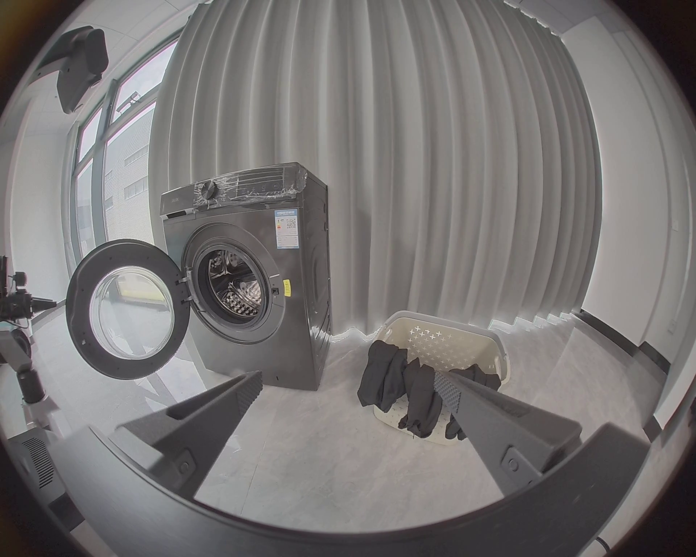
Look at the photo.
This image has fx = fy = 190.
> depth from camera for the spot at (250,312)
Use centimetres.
The spot at (250,312) lies at roughly 73.6 cm from the camera.
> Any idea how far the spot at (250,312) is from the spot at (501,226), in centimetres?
Straight-line distance, the spot at (250,312) to the spot at (501,226): 137.3 cm.
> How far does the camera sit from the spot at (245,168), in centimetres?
The distance from the camera to the spot at (245,168) is 85.2 cm.
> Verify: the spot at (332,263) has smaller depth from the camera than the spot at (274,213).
No
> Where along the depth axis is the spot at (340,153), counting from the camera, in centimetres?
By my estimate, the spot at (340,153) is 79.9 cm from the camera.
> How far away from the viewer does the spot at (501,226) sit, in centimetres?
The spot at (501,226) appears at a camera distance of 87.4 cm.
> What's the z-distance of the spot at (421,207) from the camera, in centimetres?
Looking through the camera, the spot at (421,207) is about 84.4 cm away.
